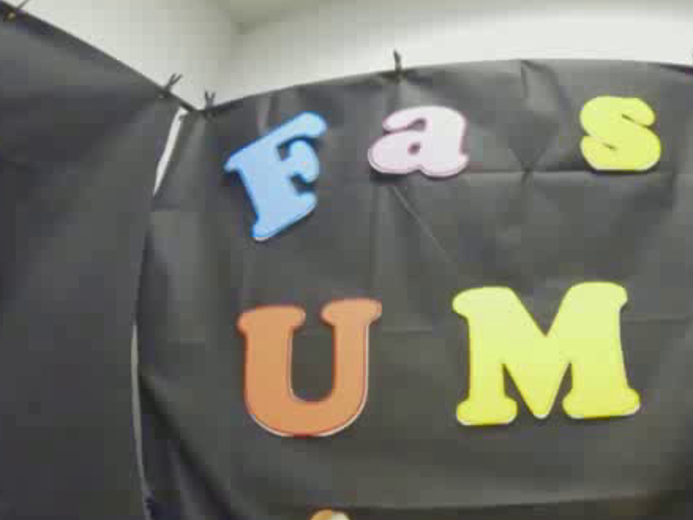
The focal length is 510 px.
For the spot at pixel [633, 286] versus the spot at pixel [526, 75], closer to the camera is the spot at pixel [633, 286].
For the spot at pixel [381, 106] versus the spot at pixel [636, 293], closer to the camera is the spot at pixel [636, 293].
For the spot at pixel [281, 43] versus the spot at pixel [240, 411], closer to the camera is the spot at pixel [240, 411].
